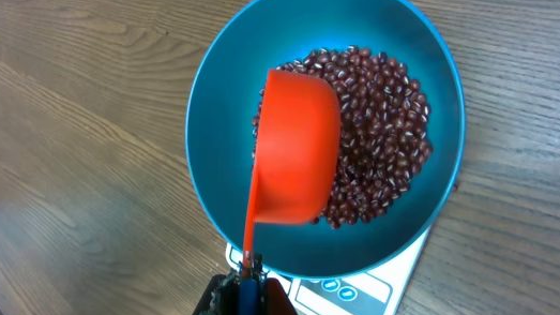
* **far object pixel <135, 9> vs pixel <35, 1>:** pixel <35, 1>
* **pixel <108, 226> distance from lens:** 43.7 cm
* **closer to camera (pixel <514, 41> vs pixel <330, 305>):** pixel <514, 41>
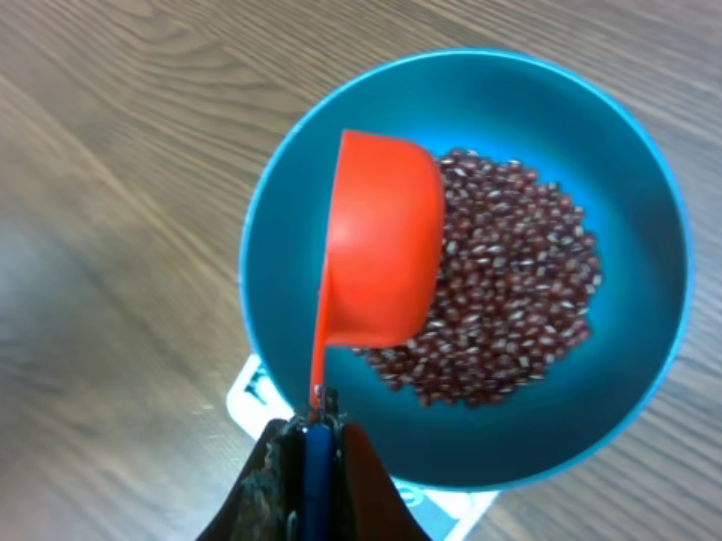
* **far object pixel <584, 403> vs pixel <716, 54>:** pixel <716, 54>
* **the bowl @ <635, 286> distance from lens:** 19.5 cm
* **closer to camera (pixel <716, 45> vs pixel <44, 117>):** pixel <716, 45>
